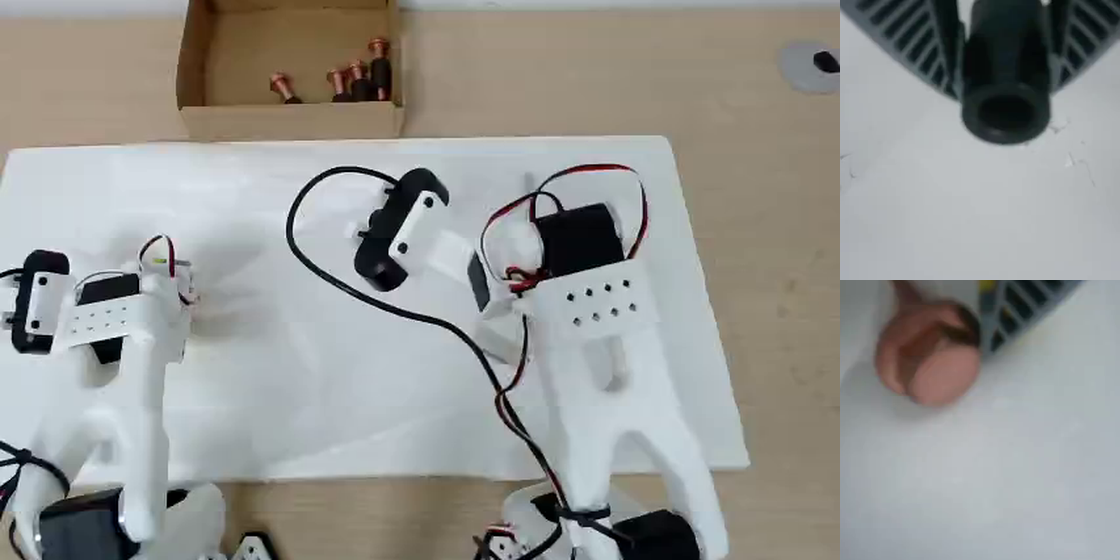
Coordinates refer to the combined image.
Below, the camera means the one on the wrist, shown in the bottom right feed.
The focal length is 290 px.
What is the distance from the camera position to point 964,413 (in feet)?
0.446

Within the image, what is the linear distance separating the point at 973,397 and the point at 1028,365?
3.1 centimetres

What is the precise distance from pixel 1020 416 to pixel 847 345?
8.5cm

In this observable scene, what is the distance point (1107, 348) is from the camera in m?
0.148

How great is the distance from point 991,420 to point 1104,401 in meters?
0.064

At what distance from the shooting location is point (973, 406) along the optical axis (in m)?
0.136

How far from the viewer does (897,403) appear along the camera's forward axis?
12.5cm

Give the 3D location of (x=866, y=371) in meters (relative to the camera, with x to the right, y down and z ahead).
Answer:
(-0.047, -0.020, 0.117)

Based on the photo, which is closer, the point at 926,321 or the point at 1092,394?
the point at 926,321

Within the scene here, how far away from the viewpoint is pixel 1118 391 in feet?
0.520

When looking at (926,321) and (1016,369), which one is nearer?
(926,321)

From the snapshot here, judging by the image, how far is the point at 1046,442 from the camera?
155 millimetres

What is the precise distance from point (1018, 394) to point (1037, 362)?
17 millimetres

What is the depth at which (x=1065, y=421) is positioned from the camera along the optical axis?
155 mm

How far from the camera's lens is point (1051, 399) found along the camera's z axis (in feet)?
0.485

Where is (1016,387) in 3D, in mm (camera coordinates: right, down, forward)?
(17, -16, 140)
